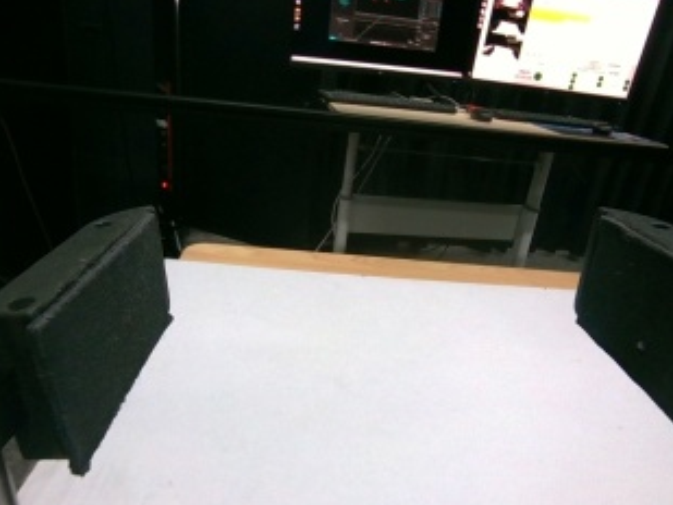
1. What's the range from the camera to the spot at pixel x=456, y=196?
7.5 ft
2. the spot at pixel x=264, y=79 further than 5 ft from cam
yes
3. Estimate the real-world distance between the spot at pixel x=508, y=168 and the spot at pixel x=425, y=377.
6.9 ft
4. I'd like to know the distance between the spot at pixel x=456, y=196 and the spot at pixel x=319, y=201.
2.2 ft
